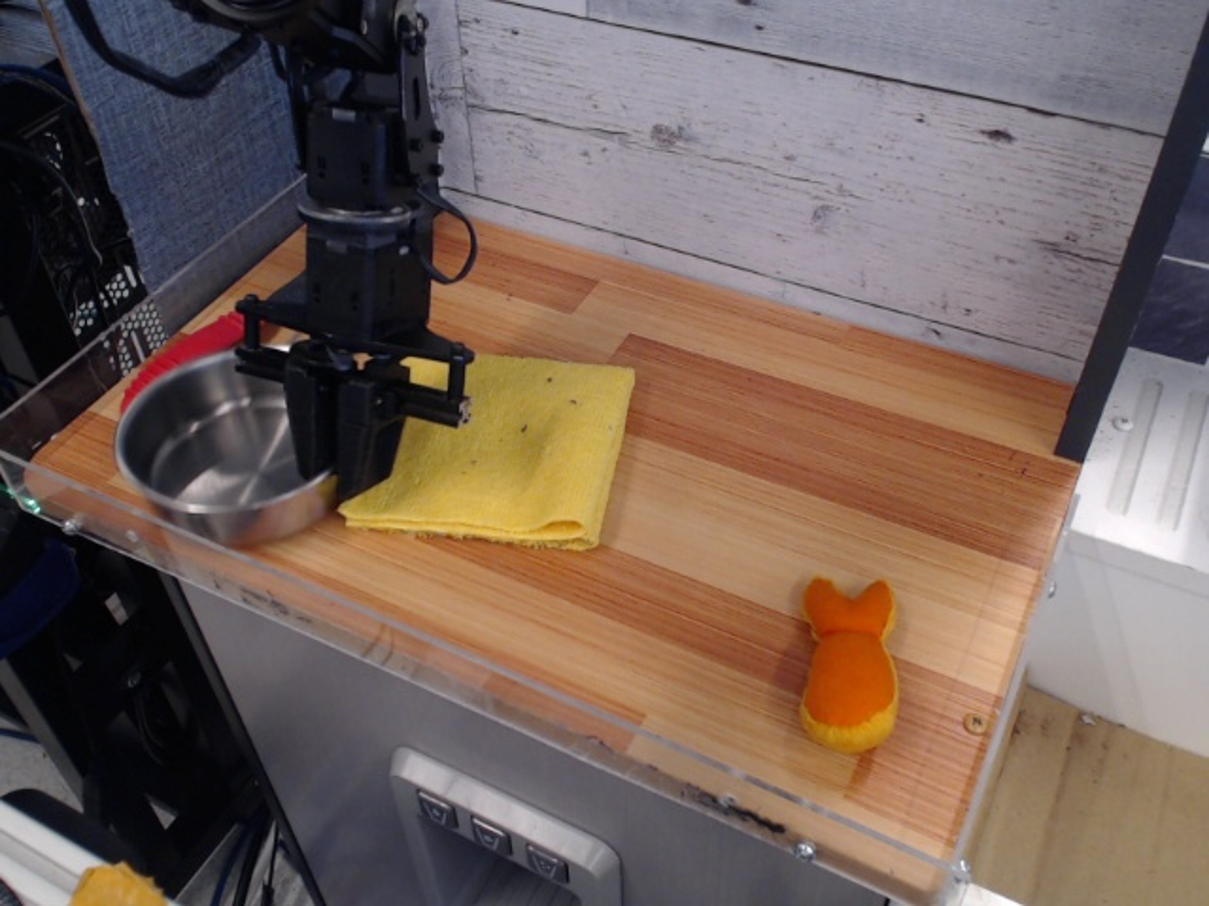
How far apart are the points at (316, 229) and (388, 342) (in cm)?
4.8
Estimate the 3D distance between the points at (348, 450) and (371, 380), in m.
0.030
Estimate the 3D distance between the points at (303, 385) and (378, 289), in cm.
4.9
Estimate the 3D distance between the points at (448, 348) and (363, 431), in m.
0.045
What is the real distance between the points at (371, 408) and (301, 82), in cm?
11.7
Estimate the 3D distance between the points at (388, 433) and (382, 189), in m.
0.100
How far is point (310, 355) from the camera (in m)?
0.439
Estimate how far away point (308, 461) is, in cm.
44.7
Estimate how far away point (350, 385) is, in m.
0.427
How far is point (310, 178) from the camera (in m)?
0.403
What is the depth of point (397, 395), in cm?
43.0
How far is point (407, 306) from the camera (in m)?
0.440
